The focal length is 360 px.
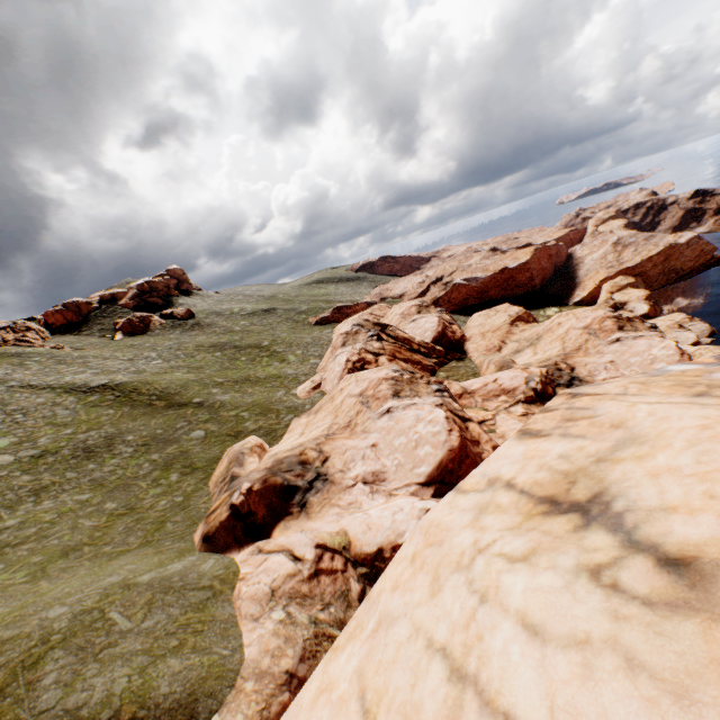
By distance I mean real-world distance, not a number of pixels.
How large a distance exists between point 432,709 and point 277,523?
776 inches

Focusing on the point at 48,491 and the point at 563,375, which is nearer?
the point at 48,491

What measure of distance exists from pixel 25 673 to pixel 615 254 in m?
90.8

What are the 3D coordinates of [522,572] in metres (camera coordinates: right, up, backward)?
(1.15, -1.50, -2.55)

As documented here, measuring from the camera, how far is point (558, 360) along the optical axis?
3769 cm

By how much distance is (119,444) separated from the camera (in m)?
29.6

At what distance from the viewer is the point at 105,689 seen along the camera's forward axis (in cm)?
1094

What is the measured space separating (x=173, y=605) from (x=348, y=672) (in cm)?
1548

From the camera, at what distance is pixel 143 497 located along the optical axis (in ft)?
78.7

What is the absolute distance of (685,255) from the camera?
61.5m

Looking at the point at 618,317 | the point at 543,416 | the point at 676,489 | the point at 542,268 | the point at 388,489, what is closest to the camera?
the point at 676,489

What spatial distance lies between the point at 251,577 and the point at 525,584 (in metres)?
17.0

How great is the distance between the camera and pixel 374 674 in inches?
109

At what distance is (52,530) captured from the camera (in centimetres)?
2073

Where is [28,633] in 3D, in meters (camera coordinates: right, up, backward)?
(-11.32, -9.36, -12.30)

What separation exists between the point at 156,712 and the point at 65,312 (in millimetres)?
75541

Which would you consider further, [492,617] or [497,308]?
[497,308]

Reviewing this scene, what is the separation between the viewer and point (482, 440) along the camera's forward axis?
2397 cm

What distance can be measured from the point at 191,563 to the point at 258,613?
5088mm

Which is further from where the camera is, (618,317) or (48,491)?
(618,317)

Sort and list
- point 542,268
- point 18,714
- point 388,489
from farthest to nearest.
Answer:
point 542,268
point 388,489
point 18,714

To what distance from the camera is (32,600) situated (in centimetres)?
1424

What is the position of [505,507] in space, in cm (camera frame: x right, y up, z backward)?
(139, -141, -343)
